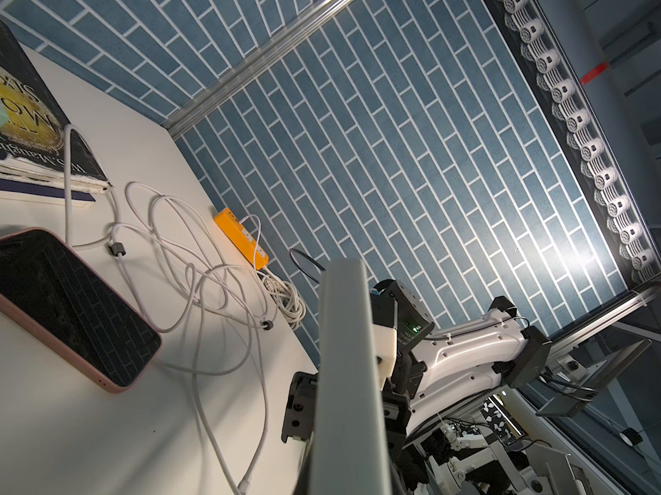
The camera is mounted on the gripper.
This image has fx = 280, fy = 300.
3D distance between point [407, 255] and point [369, 183] ... 201 mm
closer to viewer point [106, 465] vs point [407, 255] ... Point [106, 465]
camera range to point [532, 199] ... 673 mm
